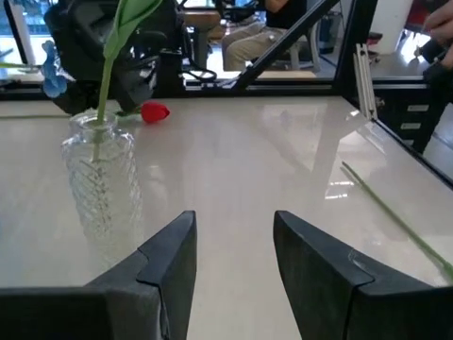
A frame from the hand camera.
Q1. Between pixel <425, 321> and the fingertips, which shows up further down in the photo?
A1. pixel <425, 321>

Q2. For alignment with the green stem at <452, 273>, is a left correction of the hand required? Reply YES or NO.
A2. NO

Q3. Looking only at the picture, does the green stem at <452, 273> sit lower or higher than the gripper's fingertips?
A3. lower

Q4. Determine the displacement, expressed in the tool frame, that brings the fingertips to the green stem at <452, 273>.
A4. 0.215 m to the right / 0.126 m down / 0.134 m forward

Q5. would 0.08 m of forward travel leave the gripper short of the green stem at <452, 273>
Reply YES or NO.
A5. YES

